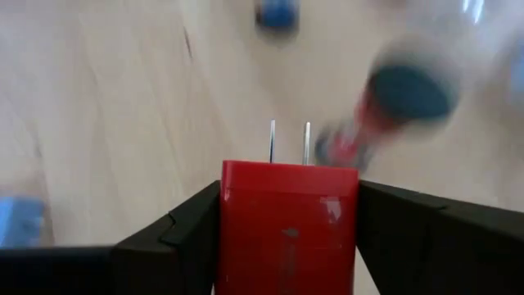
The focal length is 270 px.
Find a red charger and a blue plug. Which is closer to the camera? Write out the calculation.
Red charger: pixel (288, 203), depth ~ 8.2 cm
Blue plug: pixel (20, 208), depth ~ 17.2 cm
Compare the depths: 8.2 < 17.2
Closer: red charger
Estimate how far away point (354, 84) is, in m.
0.26
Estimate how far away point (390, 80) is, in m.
0.14
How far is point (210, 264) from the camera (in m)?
0.08
